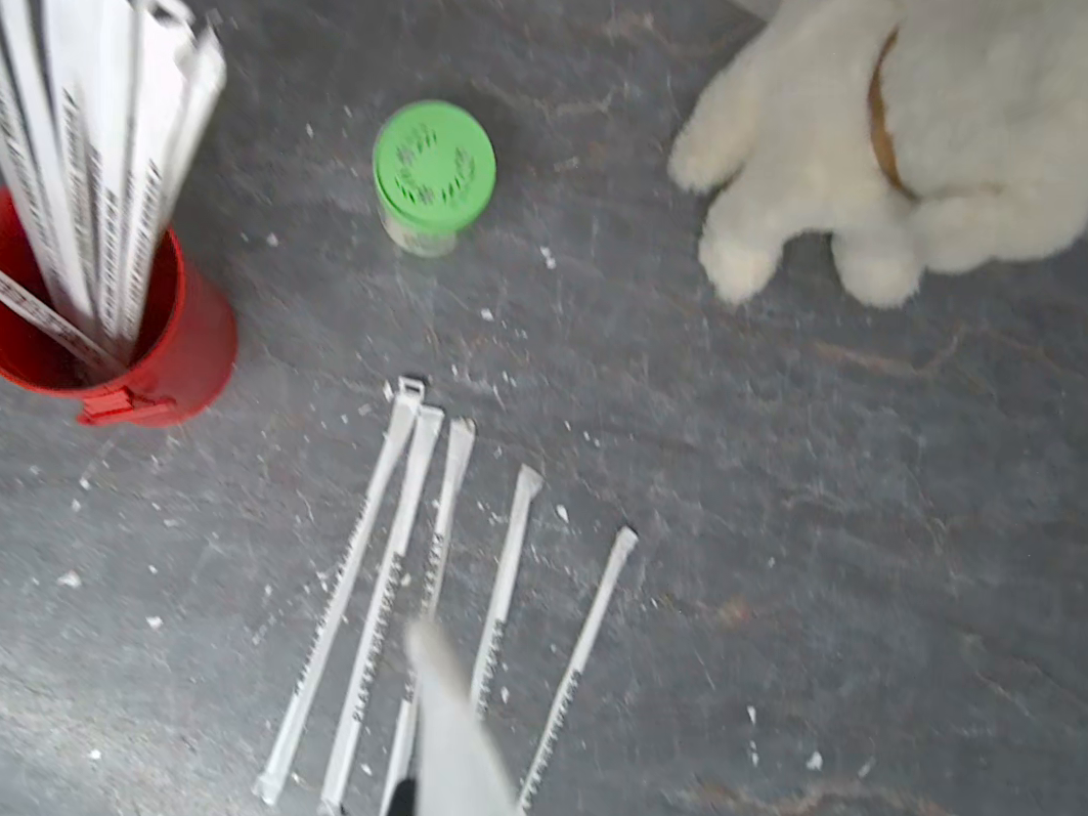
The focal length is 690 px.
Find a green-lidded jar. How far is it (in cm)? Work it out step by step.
Position in the image: (436, 155)
Opposite edges: (377, 189), (494, 166)
Size in the image = sqrt((494 - 377)^2 + (189 - 166)^2) = 119 px
Real size ≈ 6.5 cm
Distance = focal length * real size / size in the image = 690 * 6.5 / 119 = 37.7 cm
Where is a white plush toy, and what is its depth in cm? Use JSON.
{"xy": [933, 125], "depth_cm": 29.1}
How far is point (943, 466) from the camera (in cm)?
44.2
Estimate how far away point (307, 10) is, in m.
0.43
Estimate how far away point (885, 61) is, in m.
0.32
